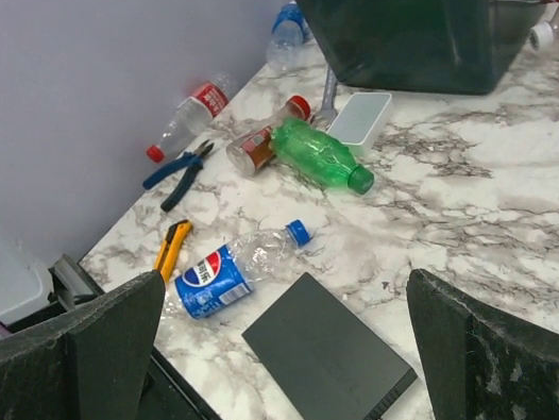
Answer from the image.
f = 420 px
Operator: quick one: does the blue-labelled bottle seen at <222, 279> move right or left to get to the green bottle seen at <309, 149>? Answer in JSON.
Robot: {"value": "right"}
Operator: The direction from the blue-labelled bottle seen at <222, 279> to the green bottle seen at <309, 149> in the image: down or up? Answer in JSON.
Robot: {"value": "up"}
